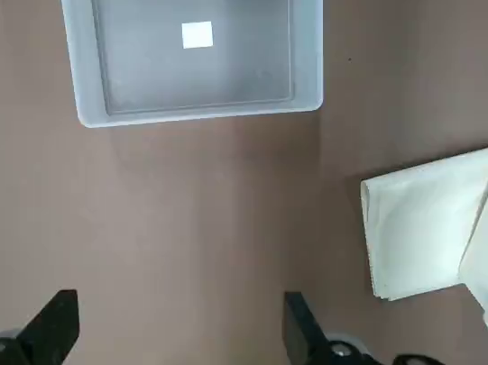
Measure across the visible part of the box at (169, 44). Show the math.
Real span ≈ 32.8 cm
Opposite edges: (67, 45), (322, 43)
Apparent span = sqrt((322 - 67)^2 + (45 - 43)^2) = 255 px
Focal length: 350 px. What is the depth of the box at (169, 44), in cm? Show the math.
Distance from the camera = focal length * real span / apparent span = 350 * 32.8 / 255 = 45.0 cm
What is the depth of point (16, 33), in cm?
52.8
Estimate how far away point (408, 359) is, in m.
0.092
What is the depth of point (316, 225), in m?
0.599
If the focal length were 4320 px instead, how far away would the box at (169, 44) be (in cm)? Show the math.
Distance from the camera = focal length * real span / apparent span = 4320 * 32.8 / 255 = 555.7 cm
